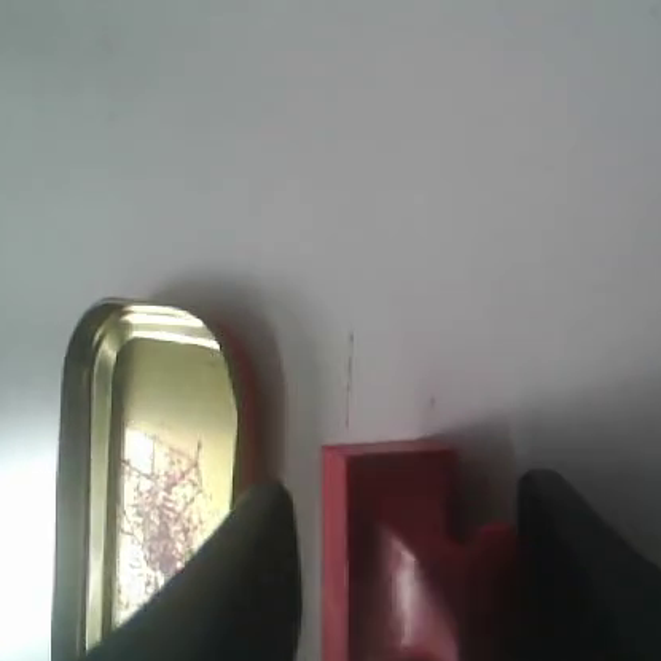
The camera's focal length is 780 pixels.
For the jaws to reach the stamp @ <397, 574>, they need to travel 0.2 cm to the right, 0.1 cm down and 0.3 cm back.
